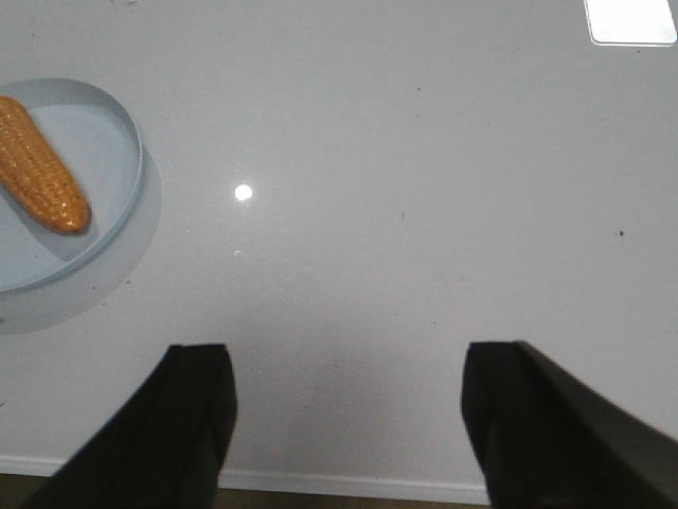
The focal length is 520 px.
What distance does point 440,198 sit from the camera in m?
0.384

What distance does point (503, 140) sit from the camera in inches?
15.94

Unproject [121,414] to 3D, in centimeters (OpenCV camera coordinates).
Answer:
(-3.6, 2.9, 8.8)

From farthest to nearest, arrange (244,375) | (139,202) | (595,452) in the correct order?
1. (139,202)
2. (244,375)
3. (595,452)

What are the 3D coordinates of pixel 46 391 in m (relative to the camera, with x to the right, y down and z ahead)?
(-0.184, 0.095, 0.334)

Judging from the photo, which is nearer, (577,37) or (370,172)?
(370,172)

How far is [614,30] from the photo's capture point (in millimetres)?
450

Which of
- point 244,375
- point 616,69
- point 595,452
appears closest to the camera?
point 595,452

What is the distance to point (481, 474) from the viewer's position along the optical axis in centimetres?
30.2

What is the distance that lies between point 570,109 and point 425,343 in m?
0.226

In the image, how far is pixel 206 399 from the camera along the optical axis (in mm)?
91

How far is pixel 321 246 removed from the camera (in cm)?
37.1

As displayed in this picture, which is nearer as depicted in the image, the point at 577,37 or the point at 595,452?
the point at 595,452

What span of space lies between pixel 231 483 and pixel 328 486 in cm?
5.7

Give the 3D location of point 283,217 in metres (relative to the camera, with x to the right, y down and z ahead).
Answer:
(-0.038, -0.018, 0.383)

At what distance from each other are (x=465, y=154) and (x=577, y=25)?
0.557ft

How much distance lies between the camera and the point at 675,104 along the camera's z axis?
1.357ft

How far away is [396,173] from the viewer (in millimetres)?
395

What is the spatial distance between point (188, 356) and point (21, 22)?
0.509 metres

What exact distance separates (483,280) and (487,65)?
0.194m

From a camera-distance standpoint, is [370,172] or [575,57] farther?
[575,57]

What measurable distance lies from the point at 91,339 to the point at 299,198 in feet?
0.560

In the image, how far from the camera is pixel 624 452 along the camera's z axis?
0.072 metres
